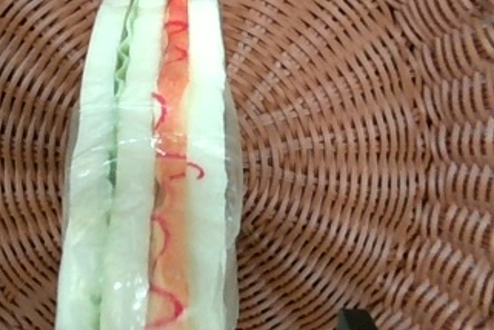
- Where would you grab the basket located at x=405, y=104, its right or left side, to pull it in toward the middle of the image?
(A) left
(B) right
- (A) left
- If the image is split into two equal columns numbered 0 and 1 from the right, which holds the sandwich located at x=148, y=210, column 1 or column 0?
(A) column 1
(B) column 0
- (A) column 1
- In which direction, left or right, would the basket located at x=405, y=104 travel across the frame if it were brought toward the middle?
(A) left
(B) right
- (A) left
